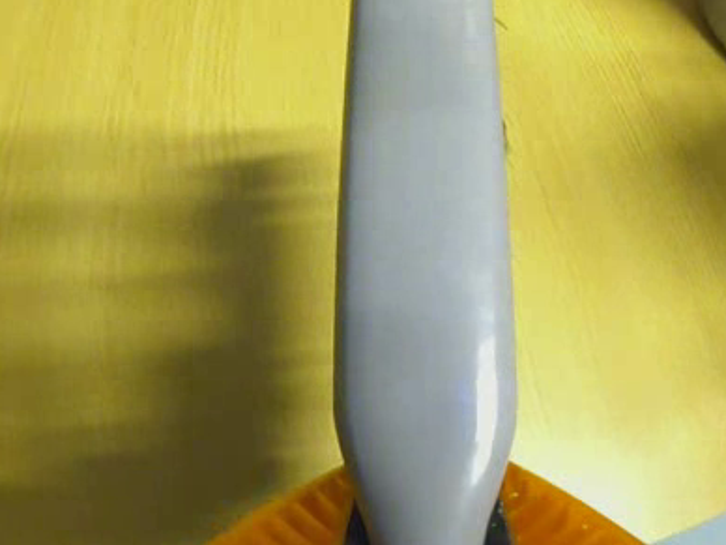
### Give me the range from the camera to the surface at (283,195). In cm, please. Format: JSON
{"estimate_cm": 27.0}

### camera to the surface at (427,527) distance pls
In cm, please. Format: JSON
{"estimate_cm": 10.3}

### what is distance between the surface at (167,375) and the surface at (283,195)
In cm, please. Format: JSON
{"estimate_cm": 10.5}

